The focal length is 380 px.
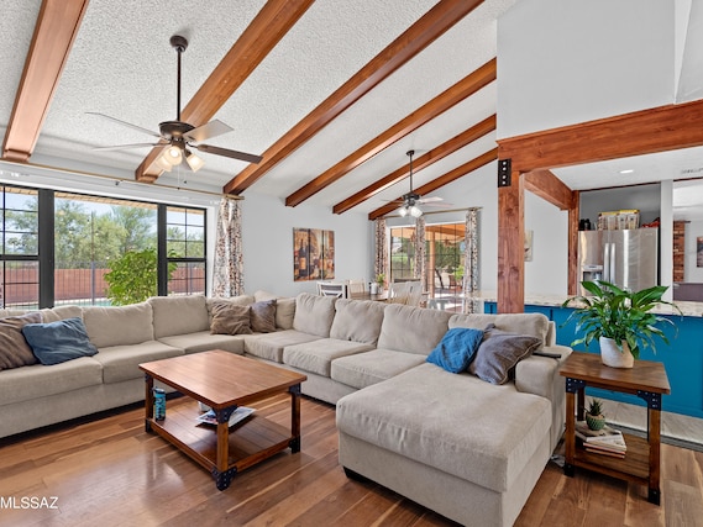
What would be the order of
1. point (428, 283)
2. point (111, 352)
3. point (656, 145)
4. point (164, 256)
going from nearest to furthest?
point (656, 145) < point (111, 352) < point (164, 256) < point (428, 283)

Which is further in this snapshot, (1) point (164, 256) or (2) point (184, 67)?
(1) point (164, 256)

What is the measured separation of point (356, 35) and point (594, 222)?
14.4 ft

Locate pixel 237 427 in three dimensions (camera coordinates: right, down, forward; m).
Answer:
(-0.82, 1.18, 2.72)

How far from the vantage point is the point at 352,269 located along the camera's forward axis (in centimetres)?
856

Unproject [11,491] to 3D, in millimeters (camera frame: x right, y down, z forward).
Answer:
(-1904, 1280, 2098)

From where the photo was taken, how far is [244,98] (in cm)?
389

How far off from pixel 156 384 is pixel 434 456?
9.40 feet

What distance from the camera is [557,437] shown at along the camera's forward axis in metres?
2.57

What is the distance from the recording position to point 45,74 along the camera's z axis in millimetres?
2922

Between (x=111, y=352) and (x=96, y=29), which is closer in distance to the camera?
(x=96, y=29)

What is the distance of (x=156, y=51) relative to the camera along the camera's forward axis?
3.04 m

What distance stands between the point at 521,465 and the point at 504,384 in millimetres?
755

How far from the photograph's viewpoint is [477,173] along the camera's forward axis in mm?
7512

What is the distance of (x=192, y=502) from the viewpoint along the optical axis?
6.60 feet

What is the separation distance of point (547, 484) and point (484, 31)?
3.80 m

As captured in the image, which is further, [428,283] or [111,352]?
[428,283]

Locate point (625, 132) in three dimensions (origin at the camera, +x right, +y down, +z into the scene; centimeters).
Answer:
(215, -103, 301)

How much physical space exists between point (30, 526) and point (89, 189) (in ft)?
12.8

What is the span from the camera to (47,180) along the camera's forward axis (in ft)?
13.9

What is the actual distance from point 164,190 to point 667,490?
19.1ft

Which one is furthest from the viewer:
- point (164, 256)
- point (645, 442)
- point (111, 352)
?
point (164, 256)

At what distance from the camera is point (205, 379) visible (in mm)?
2586
